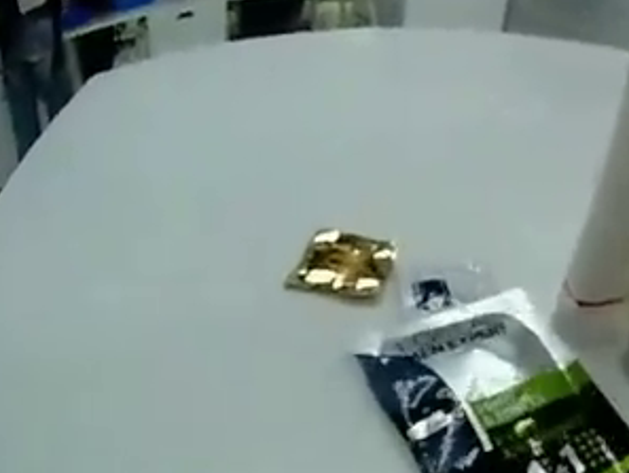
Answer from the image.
1. Okay, the spot at pixel [562, 382] versus the spot at pixel [551, 198]: which one's closer to the camera?
A: the spot at pixel [551, 198]
B: the spot at pixel [562, 382]
B
2. Please report the distance between the lens and the spot at pixel [566, 81].
A: 679 millimeters
B: 424 millimeters
C: 1087 millimeters
A
3. What distance is the spot at pixel [261, 202] from the camera at?
A: 568 millimeters
B: 248 millimeters
C: 375 millimeters
D: 860 millimeters
C
4. Is the gap between the camera and the spot at pixel [301, 293] smaller than 180 millimeters?
A: Yes
B: No
B
5. i need the depth for the spot at pixel [591, 448]
A: 263 millimeters
B: 171 millimeters
C: 72 millimeters
D: 111 millimeters
B
6. distance camera the spot at pixel [492, 66]
A: 408 millimeters
B: 721 millimeters
B
7. I'm wondering how far the spot at pixel [492, 66] is from the spot at pixel [301, 293].
A: 2725 millimeters
B: 308 millimeters
C: 1317 millimeters
D: 637 millimeters
D
